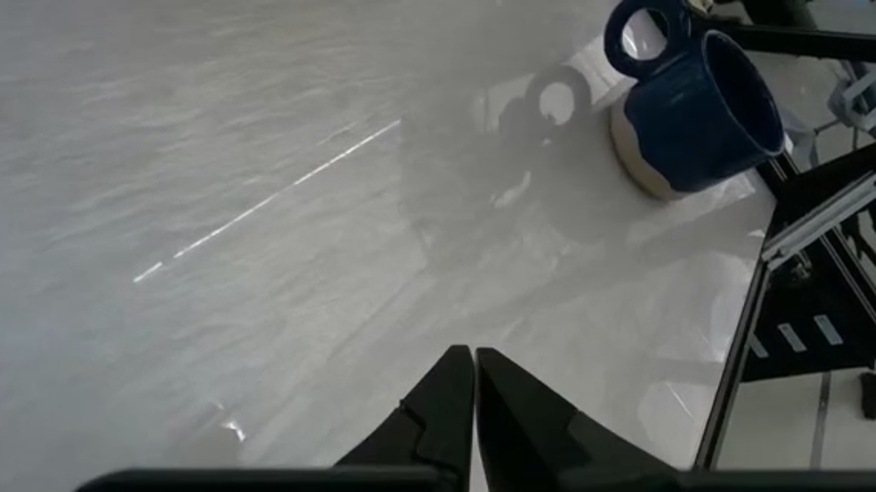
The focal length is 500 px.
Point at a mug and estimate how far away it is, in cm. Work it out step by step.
Location: (695, 123)
Edges: (611, 118), (745, 58)
Span in the image = √((745 - 611)² + (118 - 58)²) = 147 px
Physical span ≈ 11.3 cm
Depth = focal length · physical span / span in the image = 500 · 11.3 / 147 = 38.4 cm
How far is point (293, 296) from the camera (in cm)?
22.5
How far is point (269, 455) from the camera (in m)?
0.201
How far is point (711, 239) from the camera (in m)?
0.466
